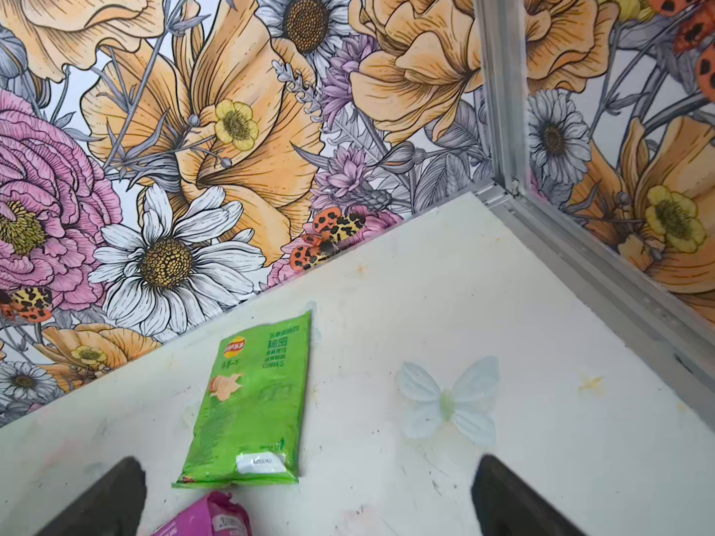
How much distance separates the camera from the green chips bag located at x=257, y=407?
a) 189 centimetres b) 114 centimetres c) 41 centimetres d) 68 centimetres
c

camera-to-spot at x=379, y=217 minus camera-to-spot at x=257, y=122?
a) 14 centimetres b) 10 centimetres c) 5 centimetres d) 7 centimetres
a

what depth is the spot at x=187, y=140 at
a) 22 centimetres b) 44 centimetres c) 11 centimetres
b

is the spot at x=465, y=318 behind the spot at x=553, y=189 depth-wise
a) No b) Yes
a

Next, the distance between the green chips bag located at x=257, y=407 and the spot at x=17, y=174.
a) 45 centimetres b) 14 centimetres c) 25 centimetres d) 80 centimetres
a

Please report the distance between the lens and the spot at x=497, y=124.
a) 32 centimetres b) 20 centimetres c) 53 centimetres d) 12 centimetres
c

